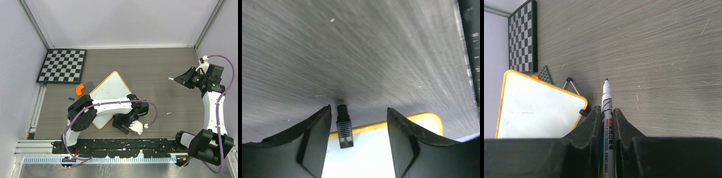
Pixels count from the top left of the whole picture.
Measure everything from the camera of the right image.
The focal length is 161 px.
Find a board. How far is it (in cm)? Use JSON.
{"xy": [537, 107], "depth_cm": 42.7}
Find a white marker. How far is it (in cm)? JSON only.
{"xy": [606, 92], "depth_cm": 16.0}
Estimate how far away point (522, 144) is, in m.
0.034
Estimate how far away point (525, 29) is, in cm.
70.1
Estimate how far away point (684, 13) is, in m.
0.292
